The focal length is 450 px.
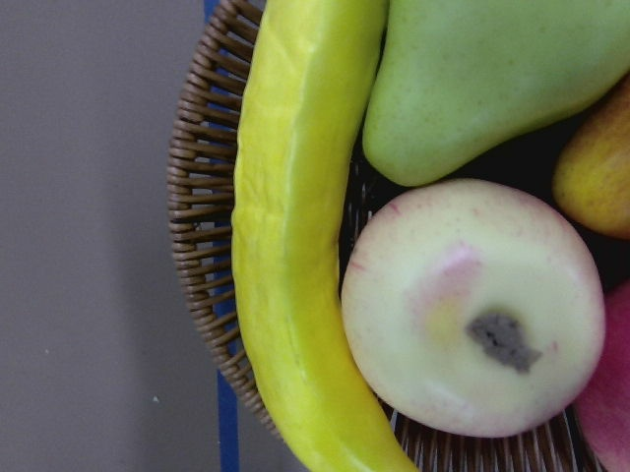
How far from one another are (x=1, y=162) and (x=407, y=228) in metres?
0.207

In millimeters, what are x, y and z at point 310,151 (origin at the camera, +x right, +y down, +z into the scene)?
(-1, -26, 142)

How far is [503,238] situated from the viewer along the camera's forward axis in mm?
124

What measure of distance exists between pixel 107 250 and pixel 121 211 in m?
0.022

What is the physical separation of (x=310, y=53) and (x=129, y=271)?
14.9cm

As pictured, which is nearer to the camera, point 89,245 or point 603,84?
point 603,84

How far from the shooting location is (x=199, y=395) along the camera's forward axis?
0.233 metres

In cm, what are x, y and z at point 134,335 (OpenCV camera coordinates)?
(-9.3, 5.2, 23.2)

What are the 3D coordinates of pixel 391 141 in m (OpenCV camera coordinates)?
(0.023, -0.028, 0.137)

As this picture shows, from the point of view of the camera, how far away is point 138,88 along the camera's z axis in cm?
20.6

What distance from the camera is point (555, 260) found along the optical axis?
12.3 cm

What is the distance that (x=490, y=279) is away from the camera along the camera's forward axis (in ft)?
0.404

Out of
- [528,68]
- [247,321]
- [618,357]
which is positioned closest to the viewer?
[528,68]

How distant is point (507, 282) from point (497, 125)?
0.043 meters

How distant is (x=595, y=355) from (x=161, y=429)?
0.686 feet

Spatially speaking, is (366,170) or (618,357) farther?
(366,170)

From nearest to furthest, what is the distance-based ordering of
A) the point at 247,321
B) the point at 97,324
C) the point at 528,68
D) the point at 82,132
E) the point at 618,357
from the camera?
the point at 528,68
the point at 618,357
the point at 247,321
the point at 82,132
the point at 97,324

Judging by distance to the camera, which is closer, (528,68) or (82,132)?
(528,68)

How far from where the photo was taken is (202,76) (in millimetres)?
158

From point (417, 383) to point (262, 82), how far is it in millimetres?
102

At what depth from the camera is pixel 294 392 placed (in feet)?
0.487

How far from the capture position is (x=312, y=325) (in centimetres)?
15.1

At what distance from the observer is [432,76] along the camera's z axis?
12.1 cm
